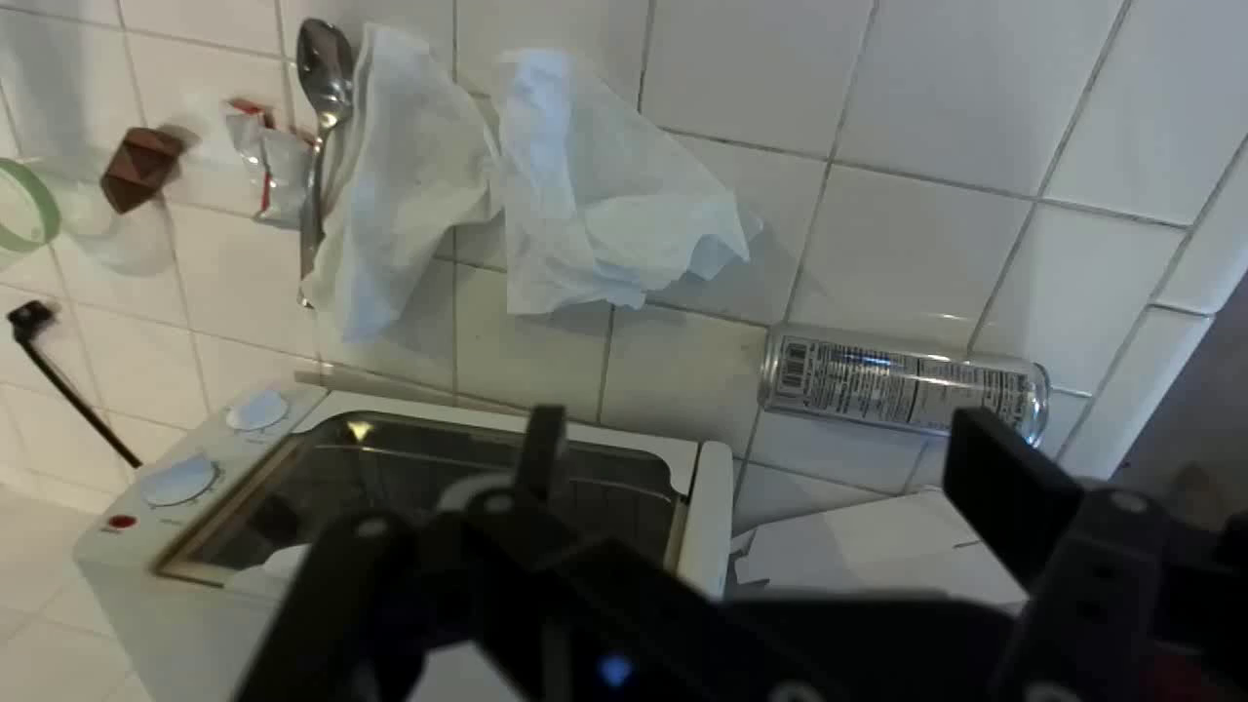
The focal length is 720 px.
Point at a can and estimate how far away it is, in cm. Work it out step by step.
Pixel: (901, 383)
Opposite edges: (764, 364), (1046, 408)
Apparent size = sqrt((1046 - 764)^2 + (408 - 364)^2) = 285 px
Actual size ≈ 16.5 cm
Distance from the camera = focal length * actual size / apparent size = 720 * 16.5 / 285 = 41.7 cm
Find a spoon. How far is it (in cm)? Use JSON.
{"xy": [318, 145], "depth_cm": 46.0}
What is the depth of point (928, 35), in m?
0.37
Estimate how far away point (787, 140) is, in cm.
41.2
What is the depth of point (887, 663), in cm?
8.5
